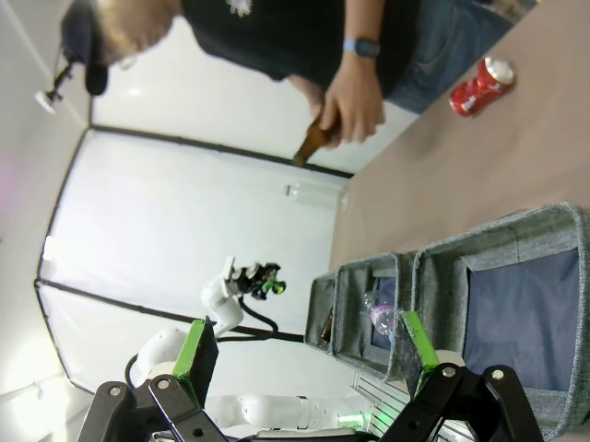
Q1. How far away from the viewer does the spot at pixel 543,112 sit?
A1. roughly 34.2 centimeters

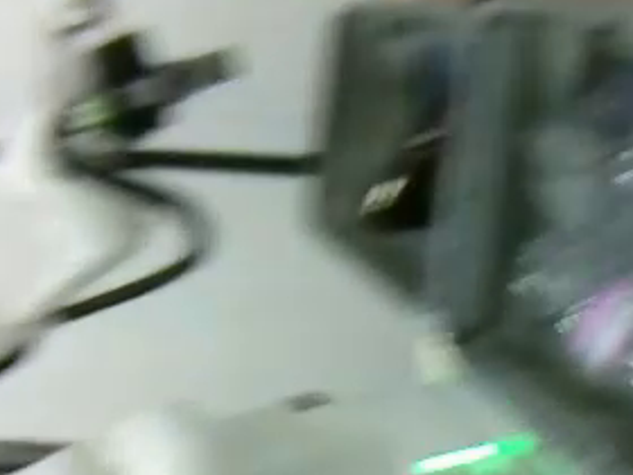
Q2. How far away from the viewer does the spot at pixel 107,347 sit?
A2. roughly 143.7 centimeters

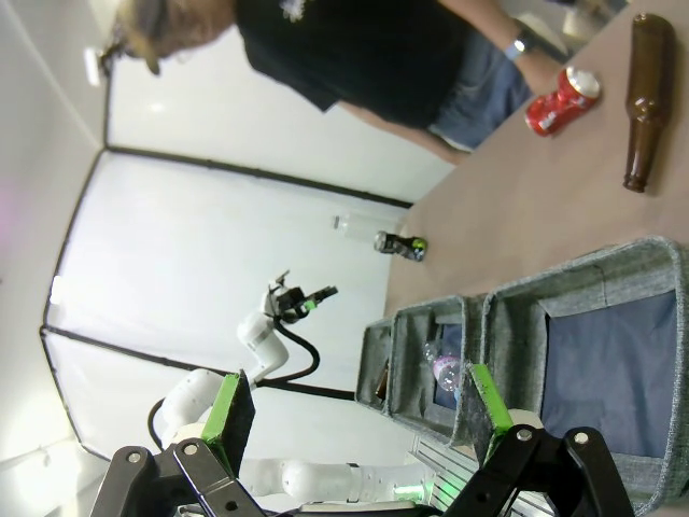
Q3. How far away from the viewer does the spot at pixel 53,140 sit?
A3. roughly 160.9 centimeters

